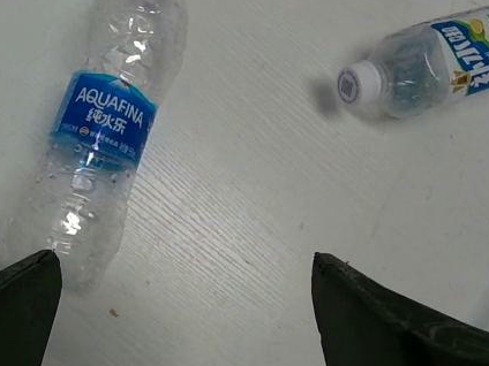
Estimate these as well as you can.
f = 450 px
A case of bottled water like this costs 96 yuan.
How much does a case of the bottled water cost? 96 yuan
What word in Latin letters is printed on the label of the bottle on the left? AQUAFINA
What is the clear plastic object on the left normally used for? holding drinking water
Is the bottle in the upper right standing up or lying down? lying on its side
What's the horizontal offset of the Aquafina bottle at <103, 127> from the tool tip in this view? 5.0 centimeters left.
